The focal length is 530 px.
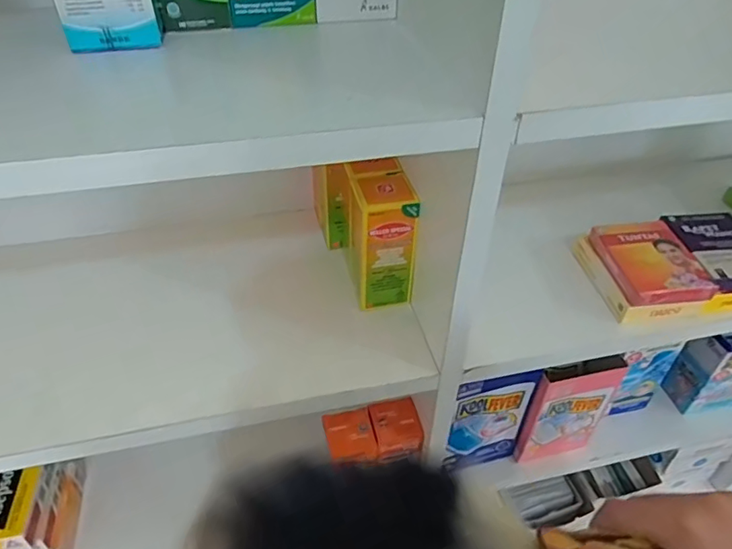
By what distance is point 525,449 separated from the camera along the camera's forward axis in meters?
0.586

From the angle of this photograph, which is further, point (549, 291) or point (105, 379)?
point (549, 291)

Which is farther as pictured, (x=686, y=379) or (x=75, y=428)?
(x=686, y=379)

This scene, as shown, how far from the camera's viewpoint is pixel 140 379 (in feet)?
1.443

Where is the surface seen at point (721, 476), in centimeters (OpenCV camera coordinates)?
(53.3, 30.2, 79.1)

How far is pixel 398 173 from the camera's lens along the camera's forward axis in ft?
1.433

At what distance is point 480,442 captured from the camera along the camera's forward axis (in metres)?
0.566

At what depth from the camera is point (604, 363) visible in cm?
50.5

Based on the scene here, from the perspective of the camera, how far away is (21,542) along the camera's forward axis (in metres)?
0.450

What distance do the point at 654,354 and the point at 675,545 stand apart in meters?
0.324

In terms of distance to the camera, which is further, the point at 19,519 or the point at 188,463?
the point at 188,463

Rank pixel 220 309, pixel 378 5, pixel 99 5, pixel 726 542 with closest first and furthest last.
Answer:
1. pixel 726 542
2. pixel 99 5
3. pixel 378 5
4. pixel 220 309

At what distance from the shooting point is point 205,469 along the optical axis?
0.586m

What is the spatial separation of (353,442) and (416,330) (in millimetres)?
130

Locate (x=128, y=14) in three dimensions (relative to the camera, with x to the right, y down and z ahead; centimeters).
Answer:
(-14.8, -16.2, 32.9)

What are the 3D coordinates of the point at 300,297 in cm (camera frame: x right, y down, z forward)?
(-6.3, 2.2, 50.3)

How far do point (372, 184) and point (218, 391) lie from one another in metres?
0.209

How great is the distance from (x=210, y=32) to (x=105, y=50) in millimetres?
72

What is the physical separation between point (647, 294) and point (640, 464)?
0.453 m

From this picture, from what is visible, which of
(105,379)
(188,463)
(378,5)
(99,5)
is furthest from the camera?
(188,463)

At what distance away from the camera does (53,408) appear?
0.409m

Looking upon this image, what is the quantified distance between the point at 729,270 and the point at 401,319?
0.939 feet

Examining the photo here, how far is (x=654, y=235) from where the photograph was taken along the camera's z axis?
490 millimetres
